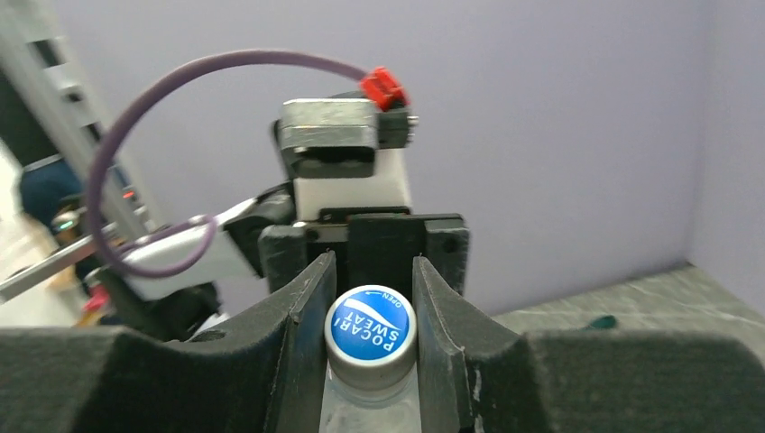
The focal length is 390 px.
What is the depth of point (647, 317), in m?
0.710
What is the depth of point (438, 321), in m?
0.083
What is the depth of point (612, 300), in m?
0.766
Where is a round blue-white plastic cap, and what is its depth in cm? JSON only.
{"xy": [370, 325], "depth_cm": 11.8}
